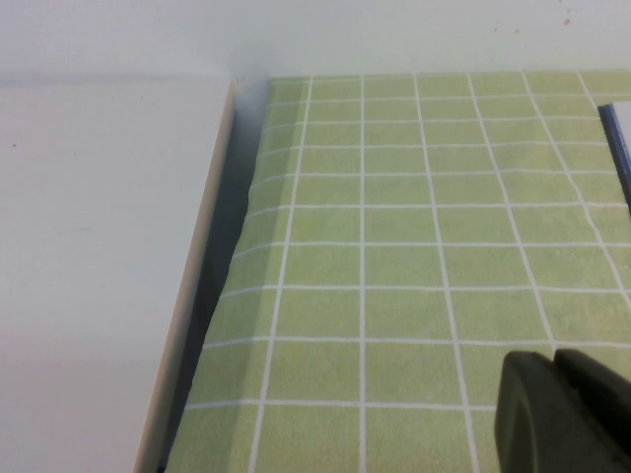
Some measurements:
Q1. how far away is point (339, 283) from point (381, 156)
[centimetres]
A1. 15.4

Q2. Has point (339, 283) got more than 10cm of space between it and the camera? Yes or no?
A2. Yes.

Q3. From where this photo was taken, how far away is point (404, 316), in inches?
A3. 13.1

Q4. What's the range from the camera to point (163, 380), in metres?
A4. 0.321

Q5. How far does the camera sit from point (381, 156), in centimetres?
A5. 47.4

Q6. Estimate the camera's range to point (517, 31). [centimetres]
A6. 56.4

